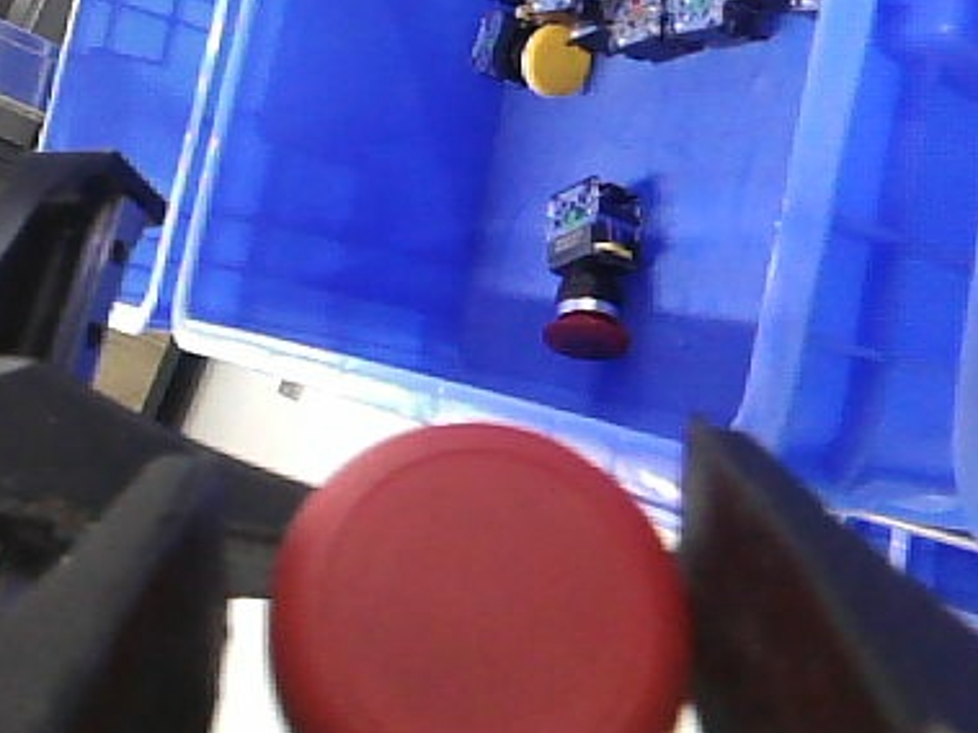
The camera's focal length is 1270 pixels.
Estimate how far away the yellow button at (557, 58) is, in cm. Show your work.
Real size ~ 3.4 cm
Endpoints: (546, 93), (567, 29)
Size in the image = sqrt((567 - 546)**2 + (93 - 29)**2) = 67 px
Depth = focal length * real size / size in the image = 1270 * 3.4 / 67 = 64.4 cm
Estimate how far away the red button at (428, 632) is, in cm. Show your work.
Real size ~ 3.4 cm
Endpoints: (272, 632), (687, 632)
Size in the image = 687 - 272 = 415 px
Depth = focal length * real size / size in the image = 1270 * 3.4 / 415 = 10.4 cm
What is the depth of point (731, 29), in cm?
54.5
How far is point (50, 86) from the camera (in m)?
1.084
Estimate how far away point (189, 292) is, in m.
0.630
